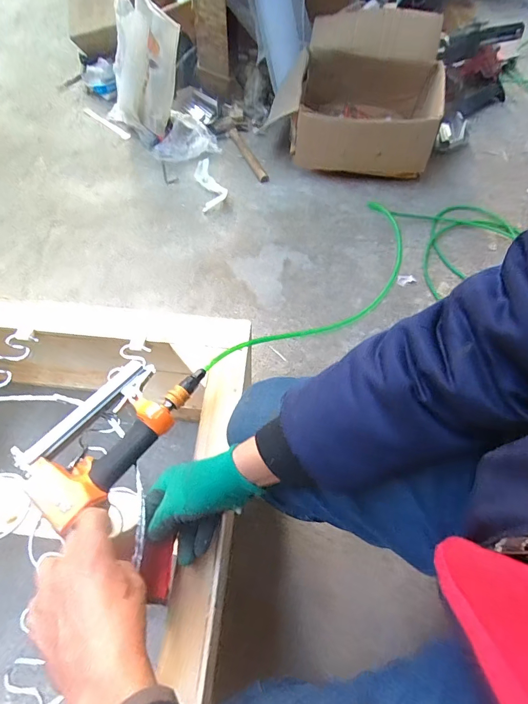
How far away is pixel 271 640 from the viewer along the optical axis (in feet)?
2.06

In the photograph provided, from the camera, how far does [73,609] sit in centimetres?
31.2

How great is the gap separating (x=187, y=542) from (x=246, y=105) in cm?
147.7

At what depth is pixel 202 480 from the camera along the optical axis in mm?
411

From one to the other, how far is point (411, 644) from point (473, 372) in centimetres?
57.9

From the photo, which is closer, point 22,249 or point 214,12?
point 22,249

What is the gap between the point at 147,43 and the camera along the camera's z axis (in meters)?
1.15

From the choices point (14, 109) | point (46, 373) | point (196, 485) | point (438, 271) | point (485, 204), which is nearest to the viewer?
point (196, 485)

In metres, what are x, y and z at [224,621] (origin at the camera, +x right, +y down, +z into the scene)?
(-0.064, 0.438, 0.630)

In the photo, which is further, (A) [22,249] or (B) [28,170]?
(B) [28,170]

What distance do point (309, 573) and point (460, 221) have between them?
955mm

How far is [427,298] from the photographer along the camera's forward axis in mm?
935

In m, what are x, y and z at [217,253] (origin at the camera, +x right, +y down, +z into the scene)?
(-0.125, -0.264, 1.042)

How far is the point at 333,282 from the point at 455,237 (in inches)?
14.22

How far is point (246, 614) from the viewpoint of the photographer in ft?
2.11

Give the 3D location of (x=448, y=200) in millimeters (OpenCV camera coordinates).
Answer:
(538, -441, 1129)

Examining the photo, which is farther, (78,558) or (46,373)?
(46,373)

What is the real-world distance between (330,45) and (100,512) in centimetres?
141.2

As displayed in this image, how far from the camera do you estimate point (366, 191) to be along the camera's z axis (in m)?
1.12

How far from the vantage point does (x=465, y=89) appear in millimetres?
1233

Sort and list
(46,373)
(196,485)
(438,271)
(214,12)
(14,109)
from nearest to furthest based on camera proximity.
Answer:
(196,485) → (46,373) → (438,271) → (214,12) → (14,109)

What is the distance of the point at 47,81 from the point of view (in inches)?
59.10

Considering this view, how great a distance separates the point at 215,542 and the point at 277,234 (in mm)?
846
